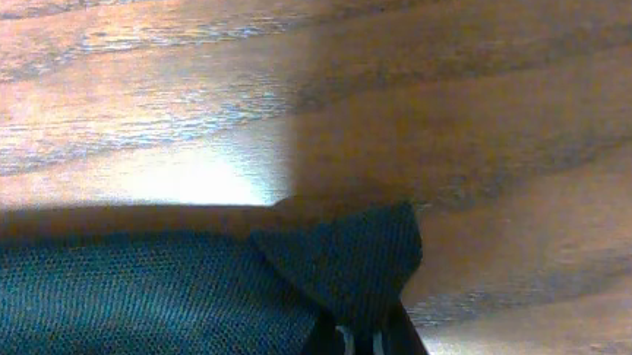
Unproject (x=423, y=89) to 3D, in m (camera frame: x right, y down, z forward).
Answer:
(0.019, -0.016, 0.084)

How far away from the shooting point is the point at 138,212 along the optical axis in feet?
0.33

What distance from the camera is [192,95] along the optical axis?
9.1cm

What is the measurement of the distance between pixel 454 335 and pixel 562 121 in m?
0.05

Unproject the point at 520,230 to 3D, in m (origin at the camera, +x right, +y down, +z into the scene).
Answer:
(0.039, 0.010, 0.088)

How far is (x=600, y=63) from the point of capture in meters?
0.08

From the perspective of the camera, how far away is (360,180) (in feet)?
0.30

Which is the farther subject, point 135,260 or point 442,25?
point 135,260

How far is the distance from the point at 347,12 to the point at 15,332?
99 mm

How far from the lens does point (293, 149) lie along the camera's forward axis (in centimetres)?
9.1

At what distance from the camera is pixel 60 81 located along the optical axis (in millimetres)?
94

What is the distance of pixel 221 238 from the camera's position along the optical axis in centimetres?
9.9

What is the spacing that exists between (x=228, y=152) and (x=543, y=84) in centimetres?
5.9

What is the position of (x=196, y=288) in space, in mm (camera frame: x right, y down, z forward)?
(-24, 23, 101)

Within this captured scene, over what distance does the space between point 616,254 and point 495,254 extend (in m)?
0.02

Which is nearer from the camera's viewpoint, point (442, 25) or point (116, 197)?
point (442, 25)

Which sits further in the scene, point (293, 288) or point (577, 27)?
point (293, 288)

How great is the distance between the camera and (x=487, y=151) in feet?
0.28

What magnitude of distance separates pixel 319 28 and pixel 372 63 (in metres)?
0.01

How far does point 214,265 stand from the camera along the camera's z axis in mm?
99
